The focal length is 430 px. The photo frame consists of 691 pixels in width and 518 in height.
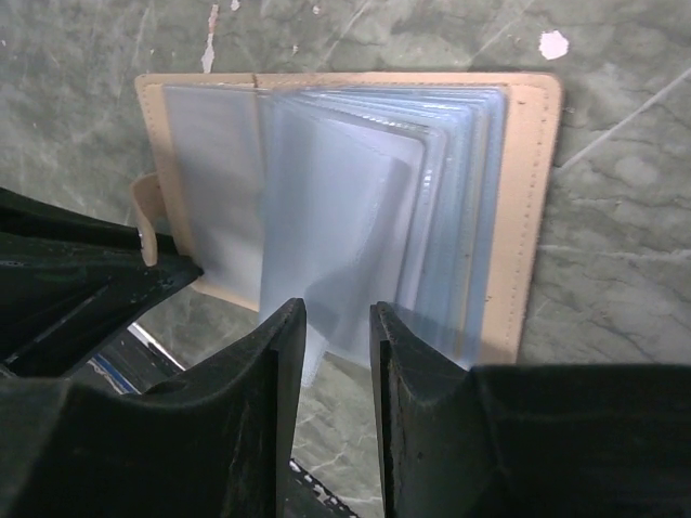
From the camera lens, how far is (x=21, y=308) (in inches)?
5.92

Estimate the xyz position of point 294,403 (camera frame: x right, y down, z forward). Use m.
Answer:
(-0.014, 0.040, 0.119)

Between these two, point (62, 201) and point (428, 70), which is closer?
point (428, 70)

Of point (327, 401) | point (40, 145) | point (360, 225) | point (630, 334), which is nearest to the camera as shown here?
point (630, 334)

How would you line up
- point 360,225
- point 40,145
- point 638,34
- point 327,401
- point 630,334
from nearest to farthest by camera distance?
point 638,34 → point 630,334 → point 360,225 → point 327,401 → point 40,145

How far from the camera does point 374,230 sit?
0.15m

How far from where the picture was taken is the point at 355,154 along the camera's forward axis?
14.5cm

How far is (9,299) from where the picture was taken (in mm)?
146

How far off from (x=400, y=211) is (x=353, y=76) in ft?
0.15

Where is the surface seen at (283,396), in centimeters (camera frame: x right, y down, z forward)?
(-1.4, 3.2, 9.9)

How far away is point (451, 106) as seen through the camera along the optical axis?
125mm

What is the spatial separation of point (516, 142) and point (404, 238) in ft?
0.16

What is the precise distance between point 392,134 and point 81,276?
0.13 meters

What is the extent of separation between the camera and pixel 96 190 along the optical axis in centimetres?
24.2

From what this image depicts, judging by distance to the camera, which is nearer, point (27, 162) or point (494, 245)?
point (494, 245)

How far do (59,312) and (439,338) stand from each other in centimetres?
14.2

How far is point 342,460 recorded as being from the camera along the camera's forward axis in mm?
213

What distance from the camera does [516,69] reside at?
0.12 metres

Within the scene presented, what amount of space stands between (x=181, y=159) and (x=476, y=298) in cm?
13.4

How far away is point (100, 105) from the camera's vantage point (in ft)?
0.71

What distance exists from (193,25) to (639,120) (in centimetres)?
16.0

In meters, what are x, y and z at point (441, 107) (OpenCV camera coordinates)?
(0.029, -0.045, 0.126)

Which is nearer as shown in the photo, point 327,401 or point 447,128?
point 447,128
